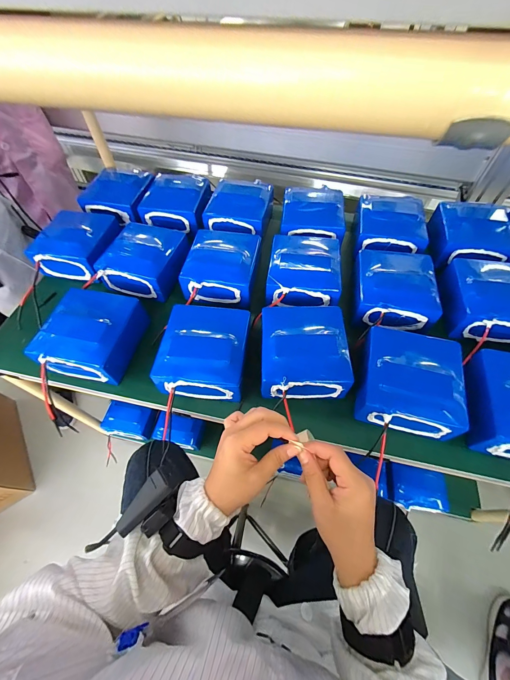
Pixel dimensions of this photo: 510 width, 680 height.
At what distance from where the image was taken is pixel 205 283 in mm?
545

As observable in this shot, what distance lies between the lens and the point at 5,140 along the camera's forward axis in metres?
0.846

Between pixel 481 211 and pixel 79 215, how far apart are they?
1013mm

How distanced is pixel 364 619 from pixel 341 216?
65.4 cm

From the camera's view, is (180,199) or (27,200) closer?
(180,199)

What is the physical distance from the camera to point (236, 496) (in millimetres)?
297

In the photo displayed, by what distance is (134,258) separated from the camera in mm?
599

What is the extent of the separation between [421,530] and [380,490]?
374 millimetres

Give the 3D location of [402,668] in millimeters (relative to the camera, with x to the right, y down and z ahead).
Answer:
(129, 287, 251)

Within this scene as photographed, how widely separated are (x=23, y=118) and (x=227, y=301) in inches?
35.99

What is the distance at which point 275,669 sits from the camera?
0.229 meters

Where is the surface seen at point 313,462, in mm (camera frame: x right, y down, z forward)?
(62, 131, 308)

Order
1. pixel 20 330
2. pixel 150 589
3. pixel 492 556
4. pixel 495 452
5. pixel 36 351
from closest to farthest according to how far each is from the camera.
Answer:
pixel 150 589 < pixel 495 452 < pixel 36 351 < pixel 20 330 < pixel 492 556

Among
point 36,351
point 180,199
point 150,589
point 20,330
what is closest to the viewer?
point 150,589

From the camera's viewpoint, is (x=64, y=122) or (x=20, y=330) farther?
(x=64, y=122)

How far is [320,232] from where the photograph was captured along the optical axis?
631mm

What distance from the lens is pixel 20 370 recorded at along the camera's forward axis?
0.566 meters

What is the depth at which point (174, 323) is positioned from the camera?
0.491 meters

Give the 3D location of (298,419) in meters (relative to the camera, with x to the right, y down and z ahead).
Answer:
(0.074, 0.135, 0.486)

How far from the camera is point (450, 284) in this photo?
55.2cm

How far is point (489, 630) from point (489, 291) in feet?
3.178

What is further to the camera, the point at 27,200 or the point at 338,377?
the point at 27,200

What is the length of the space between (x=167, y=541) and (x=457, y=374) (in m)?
0.448
